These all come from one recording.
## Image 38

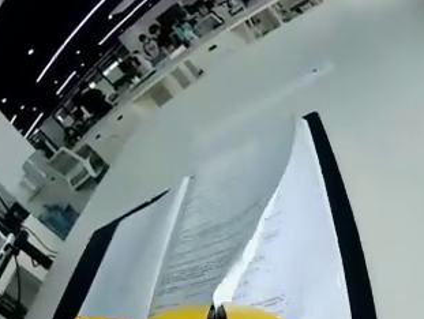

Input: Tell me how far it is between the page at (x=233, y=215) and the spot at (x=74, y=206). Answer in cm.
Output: 371.2
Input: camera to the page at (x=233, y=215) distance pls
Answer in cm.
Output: 28.3
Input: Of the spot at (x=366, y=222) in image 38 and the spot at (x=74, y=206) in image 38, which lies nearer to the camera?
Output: spot at (x=366, y=222) in image 38
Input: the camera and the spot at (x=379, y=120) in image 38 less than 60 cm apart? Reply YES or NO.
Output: YES
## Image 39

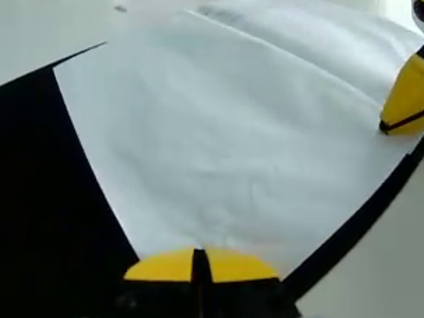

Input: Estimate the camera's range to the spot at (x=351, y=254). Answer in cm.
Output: 12.4
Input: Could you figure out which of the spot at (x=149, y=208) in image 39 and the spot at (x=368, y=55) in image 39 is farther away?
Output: spot at (x=368, y=55) in image 39
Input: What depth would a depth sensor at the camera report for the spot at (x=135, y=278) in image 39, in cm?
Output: 8.9
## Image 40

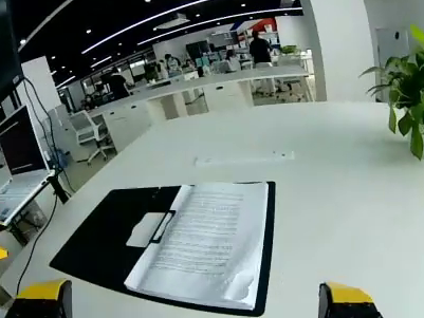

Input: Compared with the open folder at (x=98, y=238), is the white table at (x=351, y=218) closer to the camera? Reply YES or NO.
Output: YES
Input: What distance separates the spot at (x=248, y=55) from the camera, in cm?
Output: 450.1
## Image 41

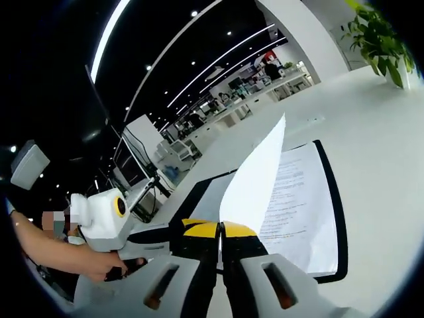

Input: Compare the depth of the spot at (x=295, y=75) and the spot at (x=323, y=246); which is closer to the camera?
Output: spot at (x=323, y=246)
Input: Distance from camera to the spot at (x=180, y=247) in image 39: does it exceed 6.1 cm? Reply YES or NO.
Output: YES
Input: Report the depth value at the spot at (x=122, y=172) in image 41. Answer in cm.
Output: 73.0
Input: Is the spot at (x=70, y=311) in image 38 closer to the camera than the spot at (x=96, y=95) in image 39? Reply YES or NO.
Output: NO
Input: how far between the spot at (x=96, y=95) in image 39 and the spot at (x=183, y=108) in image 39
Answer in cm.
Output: 8.1
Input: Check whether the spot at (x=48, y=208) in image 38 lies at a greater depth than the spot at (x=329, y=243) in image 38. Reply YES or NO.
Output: YES
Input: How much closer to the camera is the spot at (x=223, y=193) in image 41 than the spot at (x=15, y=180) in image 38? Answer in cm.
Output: 324.7
